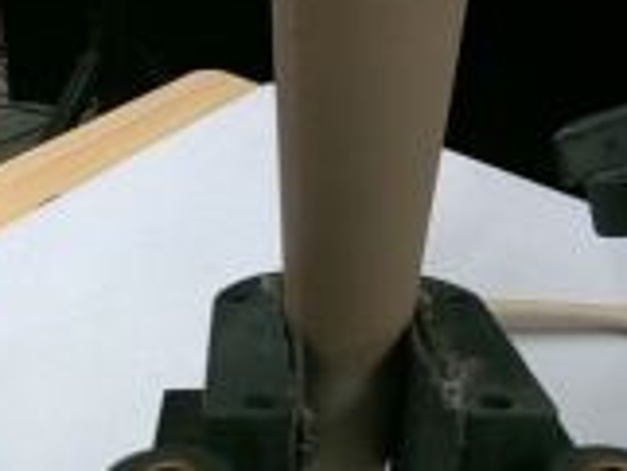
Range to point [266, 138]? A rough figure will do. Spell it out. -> Sixty-four centimetres
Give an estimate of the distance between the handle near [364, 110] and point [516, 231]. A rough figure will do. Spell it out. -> Fifty-one centimetres
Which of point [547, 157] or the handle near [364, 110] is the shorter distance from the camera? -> The handle near [364, 110]
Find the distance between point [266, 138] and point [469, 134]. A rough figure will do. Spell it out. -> Seventy-seven centimetres
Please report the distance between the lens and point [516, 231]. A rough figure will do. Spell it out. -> Fifty-seven centimetres
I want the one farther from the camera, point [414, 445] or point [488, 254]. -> Point [488, 254]
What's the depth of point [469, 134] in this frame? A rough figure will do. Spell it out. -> One hundred thirty-five centimetres
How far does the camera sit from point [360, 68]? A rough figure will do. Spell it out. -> Seven centimetres
